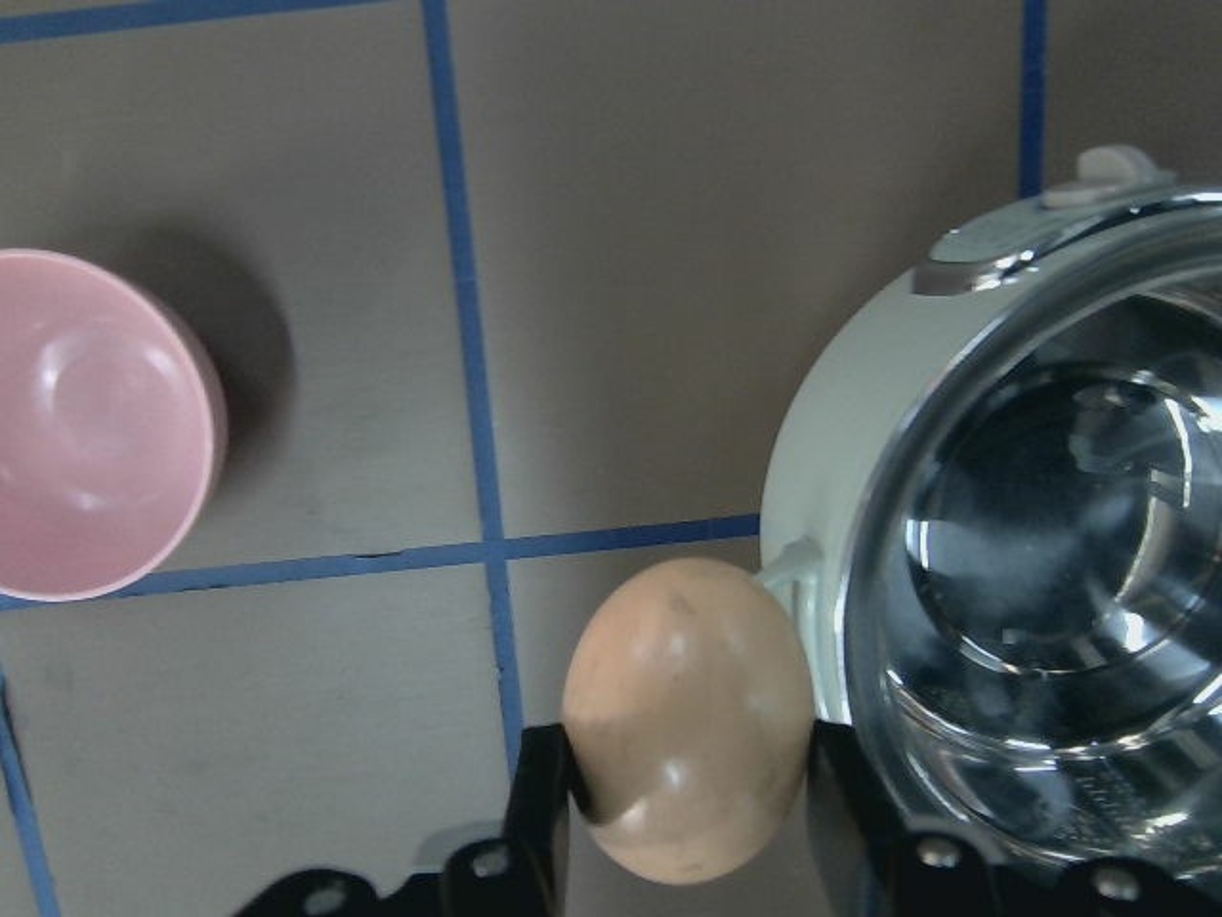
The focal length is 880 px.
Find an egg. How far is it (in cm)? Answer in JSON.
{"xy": [690, 698], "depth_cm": 14.4}
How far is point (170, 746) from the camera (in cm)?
41.6
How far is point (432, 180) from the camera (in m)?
0.367
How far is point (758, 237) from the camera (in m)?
0.373
